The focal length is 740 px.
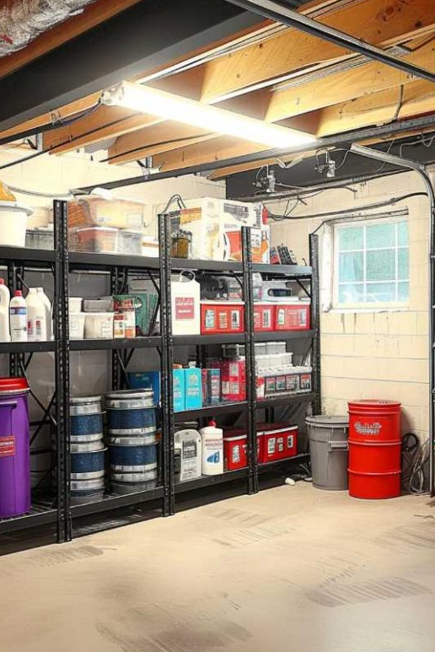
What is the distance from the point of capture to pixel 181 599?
13.2 ft

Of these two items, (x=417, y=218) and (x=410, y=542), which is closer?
(x=410, y=542)

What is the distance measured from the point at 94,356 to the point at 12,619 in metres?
2.82

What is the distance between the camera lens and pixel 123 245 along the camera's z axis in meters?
5.48

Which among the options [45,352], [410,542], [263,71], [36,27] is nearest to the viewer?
[36,27]

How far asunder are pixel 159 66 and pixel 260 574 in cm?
288

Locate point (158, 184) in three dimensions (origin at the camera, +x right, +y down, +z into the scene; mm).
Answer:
(-566, -1349, 7039)

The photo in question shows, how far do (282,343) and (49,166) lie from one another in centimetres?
269

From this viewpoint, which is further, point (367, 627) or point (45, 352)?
point (45, 352)

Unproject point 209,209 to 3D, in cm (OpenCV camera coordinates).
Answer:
(-7, -99, 627)

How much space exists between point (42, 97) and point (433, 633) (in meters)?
3.45

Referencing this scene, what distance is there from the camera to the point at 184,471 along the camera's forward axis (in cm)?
591

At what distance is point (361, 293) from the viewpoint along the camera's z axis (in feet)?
23.1

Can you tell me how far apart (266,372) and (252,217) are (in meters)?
1.40

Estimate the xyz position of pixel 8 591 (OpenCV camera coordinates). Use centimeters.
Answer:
(-115, 145, 412)

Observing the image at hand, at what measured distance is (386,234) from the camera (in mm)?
6797

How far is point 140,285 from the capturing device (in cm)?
637

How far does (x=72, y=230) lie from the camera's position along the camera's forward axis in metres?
5.39

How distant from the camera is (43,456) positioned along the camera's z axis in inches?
231

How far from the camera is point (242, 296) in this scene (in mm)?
6478

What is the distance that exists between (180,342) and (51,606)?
2.41 metres

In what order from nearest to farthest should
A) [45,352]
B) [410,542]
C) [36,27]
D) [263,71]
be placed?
1. [36,27]
2. [263,71]
3. [410,542]
4. [45,352]

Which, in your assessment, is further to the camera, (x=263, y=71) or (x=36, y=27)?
(x=263, y=71)
